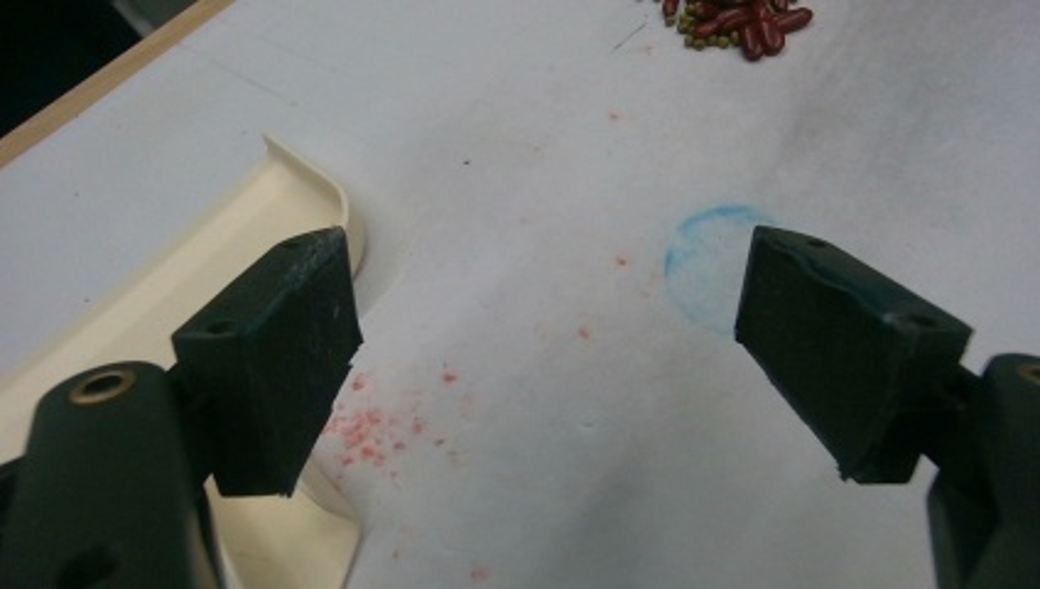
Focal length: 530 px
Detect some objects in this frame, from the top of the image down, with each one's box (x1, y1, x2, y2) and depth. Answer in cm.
red bean: [760, 20, 785, 56]; 21.4 cm
red bean: [741, 25, 765, 61]; 21.6 cm
cream plastic tray: [0, 137, 363, 589]; 15.1 cm

